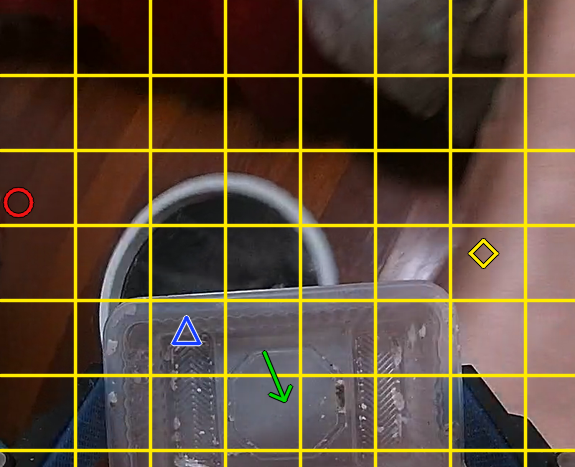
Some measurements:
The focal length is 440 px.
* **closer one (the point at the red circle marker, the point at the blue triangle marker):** point at the blue triangle marker
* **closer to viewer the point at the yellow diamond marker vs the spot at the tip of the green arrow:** spot at the tip of the green arrow
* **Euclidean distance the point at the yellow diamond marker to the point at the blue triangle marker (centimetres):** 14
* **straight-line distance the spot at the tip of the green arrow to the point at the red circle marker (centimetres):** 108
